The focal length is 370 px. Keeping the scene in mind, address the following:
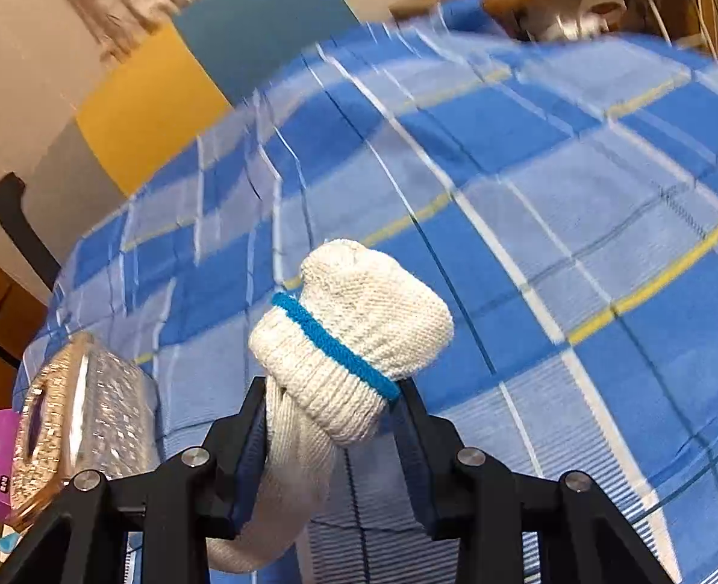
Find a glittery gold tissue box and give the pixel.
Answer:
[90,421]

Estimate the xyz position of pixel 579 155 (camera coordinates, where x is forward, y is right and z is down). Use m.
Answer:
(0.254, 0.187, -0.112)

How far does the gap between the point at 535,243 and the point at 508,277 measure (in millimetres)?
33

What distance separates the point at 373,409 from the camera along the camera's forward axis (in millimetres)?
96

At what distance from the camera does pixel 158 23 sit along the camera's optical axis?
72.8cm

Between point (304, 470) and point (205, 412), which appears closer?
point (304, 470)

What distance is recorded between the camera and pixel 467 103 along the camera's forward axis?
35.9 centimetres

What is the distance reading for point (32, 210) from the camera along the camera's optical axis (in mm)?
804

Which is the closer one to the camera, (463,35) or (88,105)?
(463,35)

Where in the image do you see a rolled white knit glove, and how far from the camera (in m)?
(355, 343), 0.099 m

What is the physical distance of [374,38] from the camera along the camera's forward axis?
0.685m

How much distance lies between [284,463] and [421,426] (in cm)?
3.9

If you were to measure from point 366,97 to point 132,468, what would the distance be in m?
0.459

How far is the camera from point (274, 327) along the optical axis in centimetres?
9.8

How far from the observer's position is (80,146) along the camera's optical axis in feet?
2.438

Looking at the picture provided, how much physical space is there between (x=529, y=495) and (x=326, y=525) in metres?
0.154

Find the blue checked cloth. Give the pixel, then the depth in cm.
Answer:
(611,240), 20.2 cm

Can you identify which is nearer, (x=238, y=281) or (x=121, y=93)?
(x=238, y=281)

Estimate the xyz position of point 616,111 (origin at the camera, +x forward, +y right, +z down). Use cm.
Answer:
(26.0, 25.1, -16.9)

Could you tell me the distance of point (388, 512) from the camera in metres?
0.171
